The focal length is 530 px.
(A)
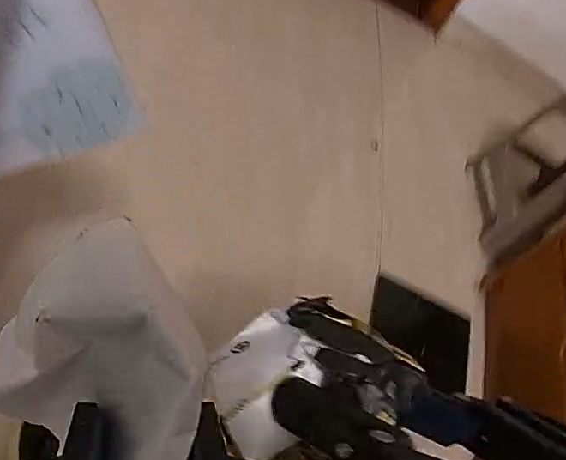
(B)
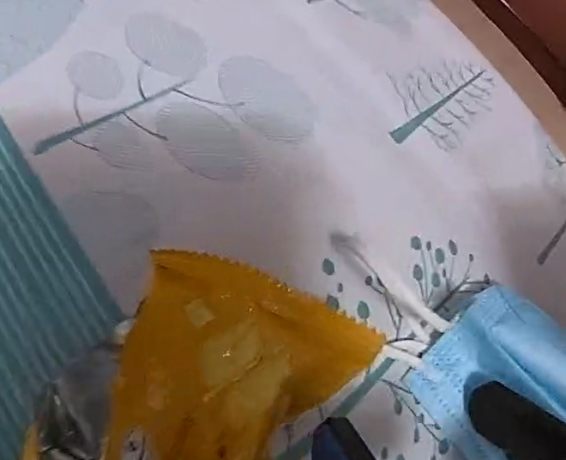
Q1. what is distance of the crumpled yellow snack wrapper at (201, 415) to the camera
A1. Around 0.11 m.

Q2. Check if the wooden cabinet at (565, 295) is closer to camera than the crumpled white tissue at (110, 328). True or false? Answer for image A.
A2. false

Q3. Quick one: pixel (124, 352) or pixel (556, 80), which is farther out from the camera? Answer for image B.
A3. It's pixel (556, 80).

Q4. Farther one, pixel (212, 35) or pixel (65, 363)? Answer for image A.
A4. Pixel (212, 35) is the farther one.

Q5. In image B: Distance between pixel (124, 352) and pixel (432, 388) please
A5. approx 0.10 m

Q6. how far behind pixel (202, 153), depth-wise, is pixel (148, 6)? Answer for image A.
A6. Around 0.19 m deeper.

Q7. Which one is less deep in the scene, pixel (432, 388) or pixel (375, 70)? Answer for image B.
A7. Looks like pixel (432, 388).

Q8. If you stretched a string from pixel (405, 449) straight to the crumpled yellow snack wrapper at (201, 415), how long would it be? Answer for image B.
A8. Just about 0.08 m.

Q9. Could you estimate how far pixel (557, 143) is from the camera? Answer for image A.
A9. Its depth is about 1.84 m.

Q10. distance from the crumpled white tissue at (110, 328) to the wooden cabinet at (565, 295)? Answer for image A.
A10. My estimate is 1.06 m.

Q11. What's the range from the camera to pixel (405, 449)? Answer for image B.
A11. Somewhere near 0.16 m.

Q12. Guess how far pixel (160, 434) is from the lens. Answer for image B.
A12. Looks like 0.11 m.

